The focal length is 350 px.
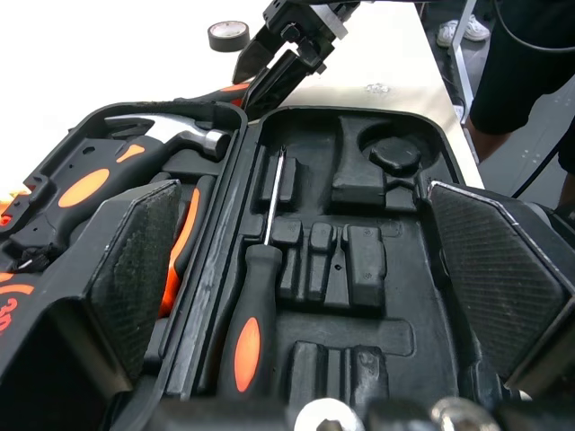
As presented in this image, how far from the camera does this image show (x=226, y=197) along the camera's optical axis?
0.223m

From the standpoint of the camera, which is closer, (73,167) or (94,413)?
(94,413)

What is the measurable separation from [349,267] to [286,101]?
219mm

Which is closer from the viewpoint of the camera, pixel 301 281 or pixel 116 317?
pixel 116 317

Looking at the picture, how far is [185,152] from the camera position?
0.270 m

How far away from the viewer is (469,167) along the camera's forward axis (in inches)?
11.15

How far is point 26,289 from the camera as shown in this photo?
179mm

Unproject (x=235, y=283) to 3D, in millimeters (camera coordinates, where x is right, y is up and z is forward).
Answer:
(-28, -37, 189)

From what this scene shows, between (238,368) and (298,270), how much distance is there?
64 millimetres

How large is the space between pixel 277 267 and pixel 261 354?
0.049m

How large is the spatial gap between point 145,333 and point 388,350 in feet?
0.482

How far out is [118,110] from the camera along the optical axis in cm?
29.1

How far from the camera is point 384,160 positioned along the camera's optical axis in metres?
0.259

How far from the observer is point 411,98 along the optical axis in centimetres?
36.8

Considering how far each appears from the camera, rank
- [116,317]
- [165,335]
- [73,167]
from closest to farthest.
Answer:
[116,317]
[165,335]
[73,167]

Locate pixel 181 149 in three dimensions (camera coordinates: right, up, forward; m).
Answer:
(-0.083, 0.050, 0.273)

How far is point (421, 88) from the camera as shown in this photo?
0.382 metres

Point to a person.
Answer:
(521,72)
